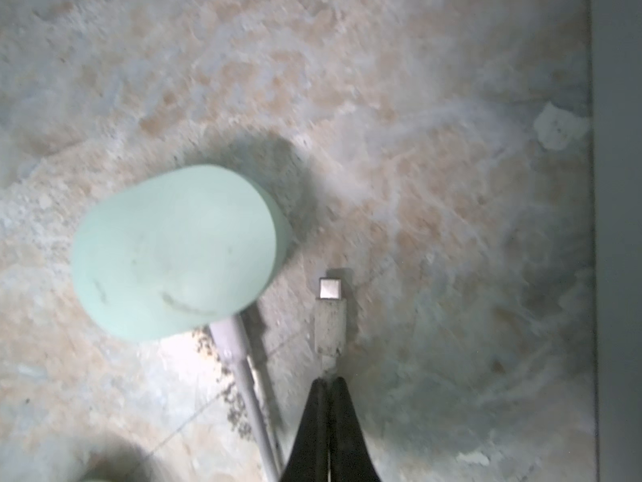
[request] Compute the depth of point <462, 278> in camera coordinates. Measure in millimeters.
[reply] 96 mm.
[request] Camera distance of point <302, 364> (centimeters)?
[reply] 10.1 cm.
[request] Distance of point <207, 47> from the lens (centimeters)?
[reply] 9.6 cm.
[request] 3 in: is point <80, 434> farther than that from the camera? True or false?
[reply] True.
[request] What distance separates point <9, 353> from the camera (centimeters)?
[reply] 10.6 cm.
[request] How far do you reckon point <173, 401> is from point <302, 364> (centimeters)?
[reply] 5.2 cm.
